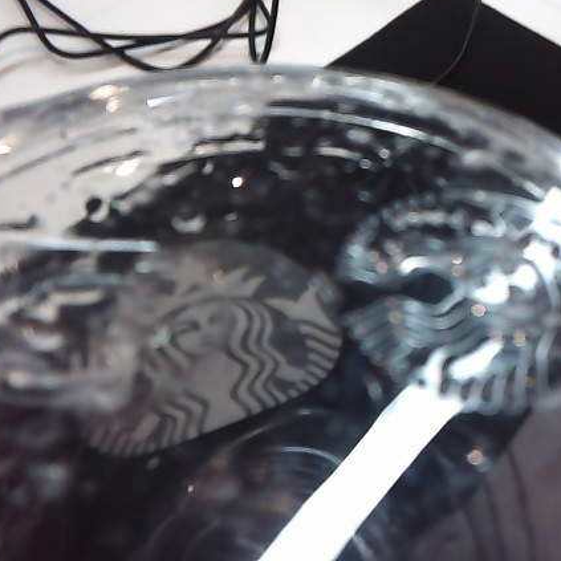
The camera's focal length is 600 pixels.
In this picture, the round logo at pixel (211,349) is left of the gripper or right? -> Measured against the claw, the round logo at pixel (211,349) lies left.
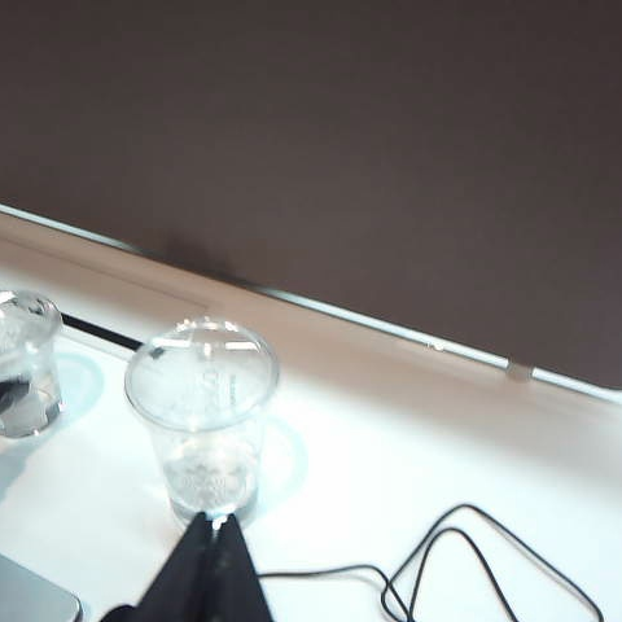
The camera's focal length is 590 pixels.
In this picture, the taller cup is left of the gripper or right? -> Measured against the claw, the taller cup lies left.
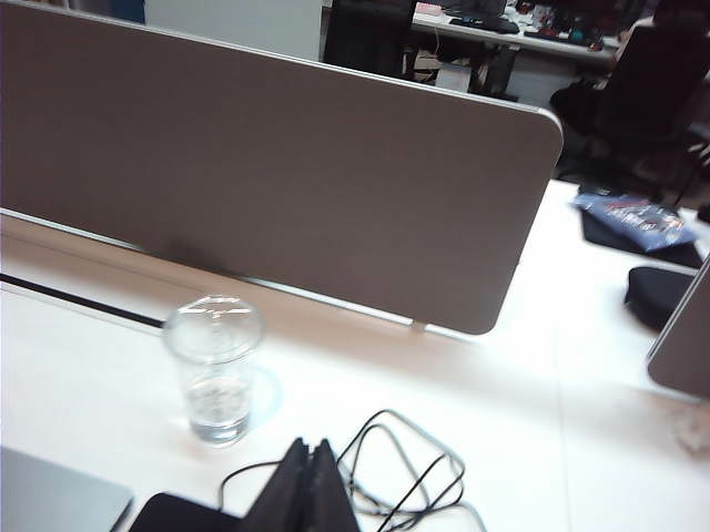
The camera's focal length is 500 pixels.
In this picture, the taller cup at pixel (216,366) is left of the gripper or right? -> Measured against the claw, the taller cup at pixel (216,366) lies left.
